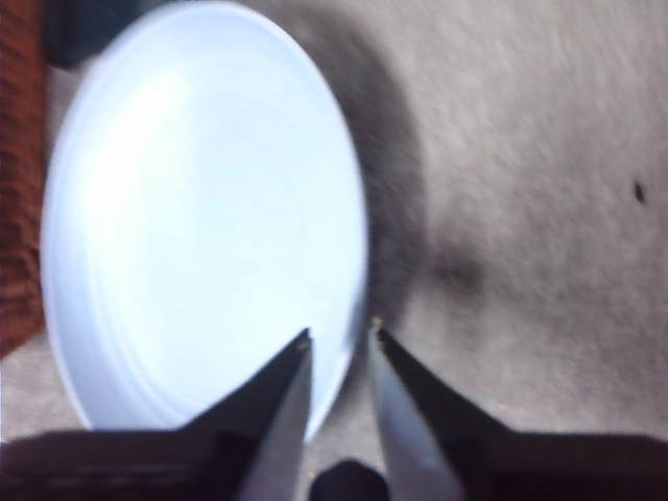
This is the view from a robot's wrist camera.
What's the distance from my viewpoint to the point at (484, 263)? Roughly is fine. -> 146 mm
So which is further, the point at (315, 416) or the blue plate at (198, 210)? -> the blue plate at (198, 210)
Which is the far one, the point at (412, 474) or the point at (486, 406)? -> the point at (486, 406)
